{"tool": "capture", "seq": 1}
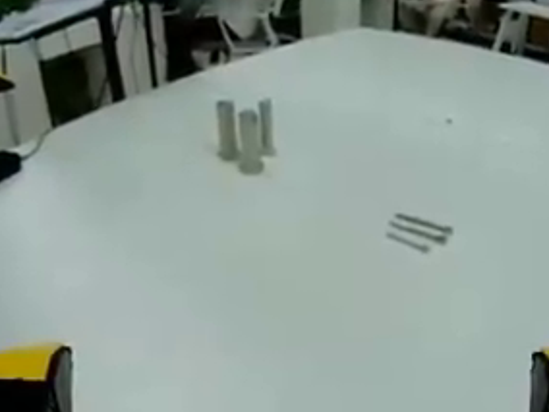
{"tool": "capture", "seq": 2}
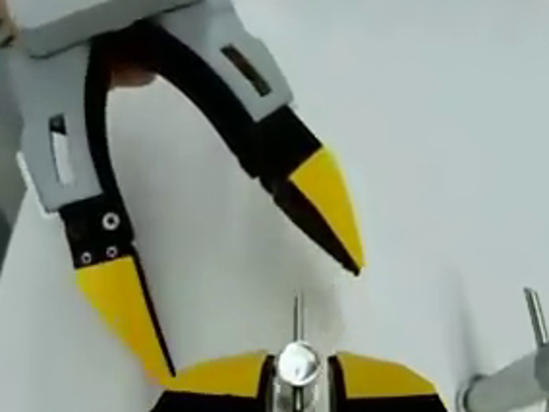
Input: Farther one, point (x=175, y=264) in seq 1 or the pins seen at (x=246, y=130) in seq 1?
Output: Probably the pins seen at (x=246, y=130) in seq 1.
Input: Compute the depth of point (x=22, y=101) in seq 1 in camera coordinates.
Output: The depth is 153.0 cm.
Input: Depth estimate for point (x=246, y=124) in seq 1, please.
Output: 41.0 cm.
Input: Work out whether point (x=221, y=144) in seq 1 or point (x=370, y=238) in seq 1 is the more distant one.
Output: Probably point (x=221, y=144) in seq 1.
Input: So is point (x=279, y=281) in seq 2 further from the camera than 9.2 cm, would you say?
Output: Yes.
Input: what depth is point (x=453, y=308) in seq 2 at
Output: About 18.2 cm.
